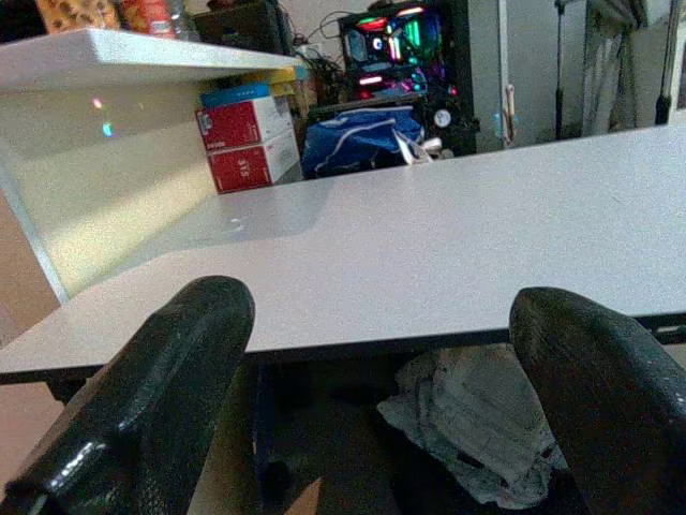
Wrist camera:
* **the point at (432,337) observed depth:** 32 centimeters.
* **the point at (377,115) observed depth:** 100 centimeters.
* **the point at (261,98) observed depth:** 101 centimeters.
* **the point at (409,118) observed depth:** 108 centimeters.
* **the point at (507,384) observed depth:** 81 centimeters.
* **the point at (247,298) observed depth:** 10 centimeters.
